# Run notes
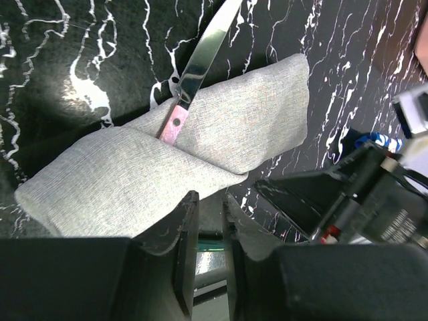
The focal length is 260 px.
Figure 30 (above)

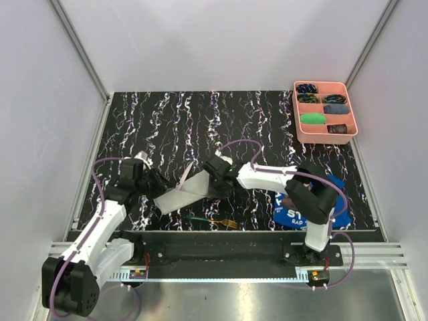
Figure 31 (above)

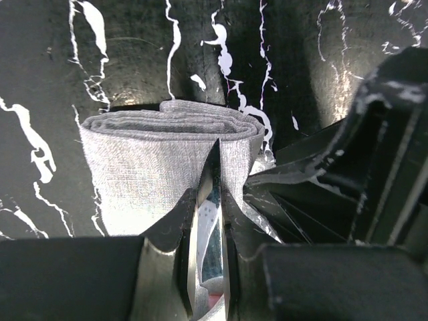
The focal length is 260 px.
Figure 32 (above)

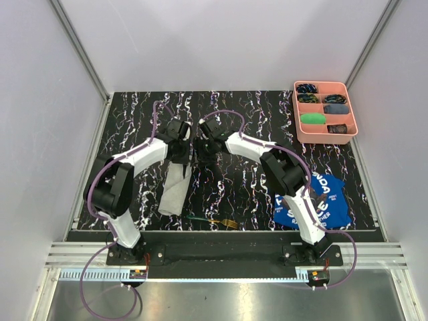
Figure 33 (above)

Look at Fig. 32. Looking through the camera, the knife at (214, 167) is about 142 mm away.
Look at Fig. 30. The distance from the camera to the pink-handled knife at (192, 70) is 198 mm.
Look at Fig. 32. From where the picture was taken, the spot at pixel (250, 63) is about 158 mm away.
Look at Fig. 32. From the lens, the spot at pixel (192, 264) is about 96 mm away.
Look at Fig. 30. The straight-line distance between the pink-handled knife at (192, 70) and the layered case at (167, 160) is 72 mm.
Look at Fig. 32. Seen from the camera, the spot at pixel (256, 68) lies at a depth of 160 mm.
